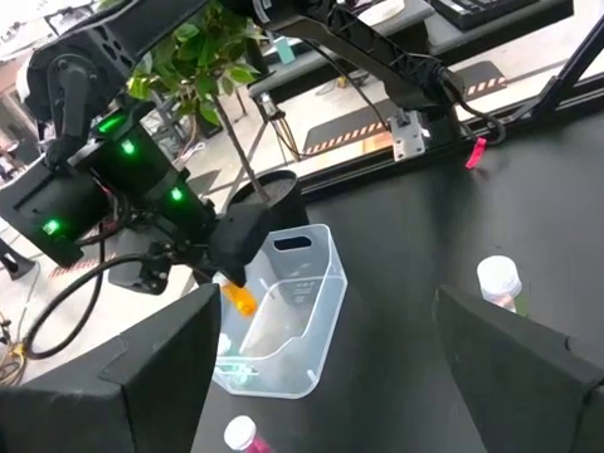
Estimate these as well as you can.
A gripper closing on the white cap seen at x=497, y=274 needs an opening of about 31 mm.
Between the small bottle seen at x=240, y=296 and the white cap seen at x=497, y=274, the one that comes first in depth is the white cap.
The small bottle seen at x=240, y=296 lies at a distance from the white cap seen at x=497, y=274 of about 263 mm.
